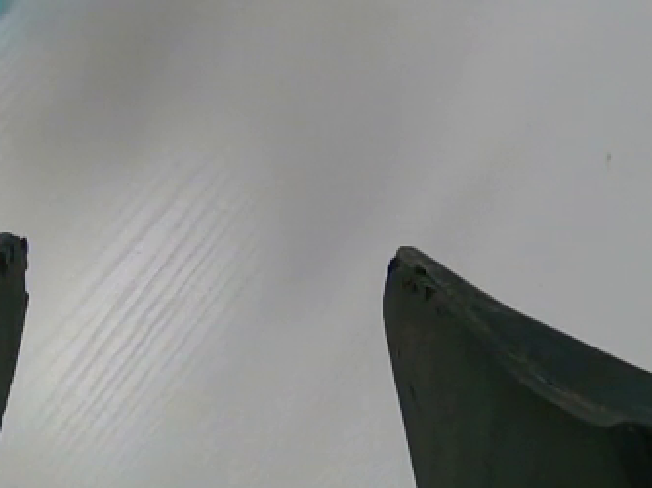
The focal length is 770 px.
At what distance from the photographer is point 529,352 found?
0.096m

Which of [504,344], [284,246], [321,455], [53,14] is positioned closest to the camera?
[504,344]

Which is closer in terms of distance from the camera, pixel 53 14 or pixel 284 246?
pixel 53 14

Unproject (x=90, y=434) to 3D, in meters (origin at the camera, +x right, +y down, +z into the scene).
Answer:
(-0.096, 0.077, 0.308)

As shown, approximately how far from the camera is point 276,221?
313 mm

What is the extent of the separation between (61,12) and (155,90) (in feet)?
0.149

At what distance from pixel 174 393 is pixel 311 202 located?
0.317ft

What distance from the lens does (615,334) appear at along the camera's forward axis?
383mm

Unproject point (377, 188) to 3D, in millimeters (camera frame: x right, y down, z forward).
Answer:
(21, -24, 325)

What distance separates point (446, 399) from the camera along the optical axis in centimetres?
11.5

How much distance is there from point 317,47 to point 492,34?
78mm

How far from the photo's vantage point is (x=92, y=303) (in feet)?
0.971

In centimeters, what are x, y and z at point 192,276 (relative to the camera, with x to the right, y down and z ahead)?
(-5.4, 1.3, 30.7)

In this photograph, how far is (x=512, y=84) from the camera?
335 millimetres

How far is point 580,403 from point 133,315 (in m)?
0.246

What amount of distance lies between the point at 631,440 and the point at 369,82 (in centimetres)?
26.0

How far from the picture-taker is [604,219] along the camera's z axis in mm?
366

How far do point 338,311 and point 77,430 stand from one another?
0.118m

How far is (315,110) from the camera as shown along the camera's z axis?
0.308m

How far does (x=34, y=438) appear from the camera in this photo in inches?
11.84

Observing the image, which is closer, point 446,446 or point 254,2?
point 446,446

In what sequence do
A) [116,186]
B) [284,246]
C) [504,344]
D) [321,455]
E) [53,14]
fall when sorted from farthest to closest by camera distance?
1. [321,455]
2. [284,246]
3. [116,186]
4. [53,14]
5. [504,344]
